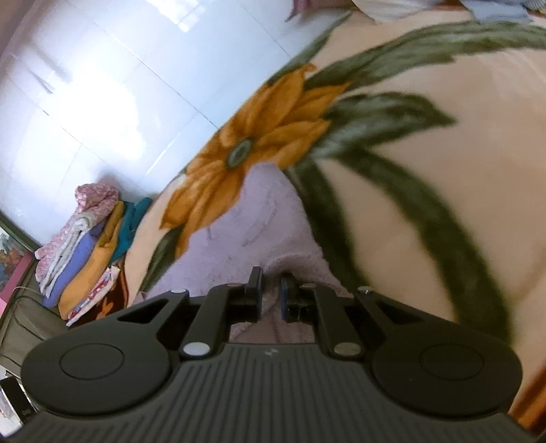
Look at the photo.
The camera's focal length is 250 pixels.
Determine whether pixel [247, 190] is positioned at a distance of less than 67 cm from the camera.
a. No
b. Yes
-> b
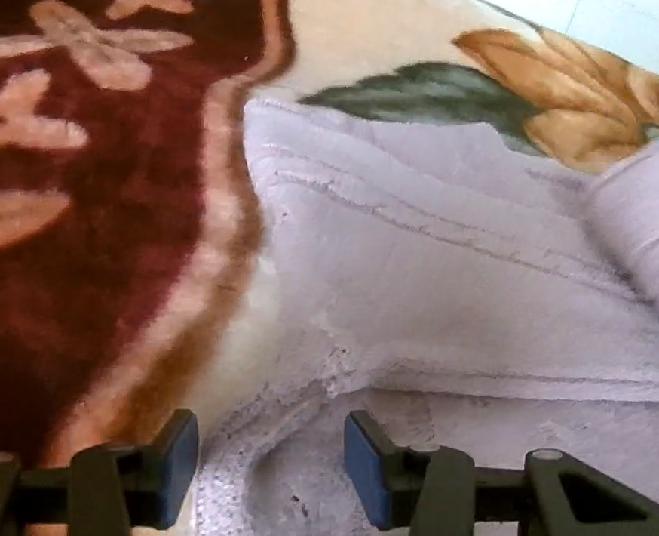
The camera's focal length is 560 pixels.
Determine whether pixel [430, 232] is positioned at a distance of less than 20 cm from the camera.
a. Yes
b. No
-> b
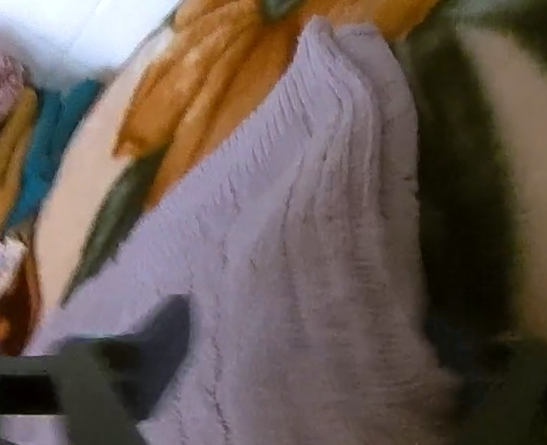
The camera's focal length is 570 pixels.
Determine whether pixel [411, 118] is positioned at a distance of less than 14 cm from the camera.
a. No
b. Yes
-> a
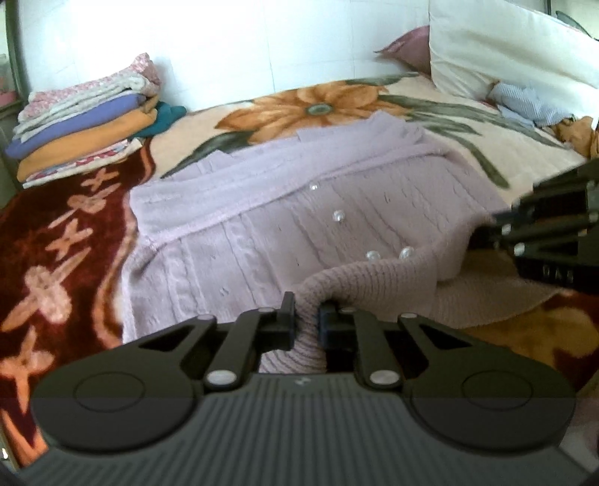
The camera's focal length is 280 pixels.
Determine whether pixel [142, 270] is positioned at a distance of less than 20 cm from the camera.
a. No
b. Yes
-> a
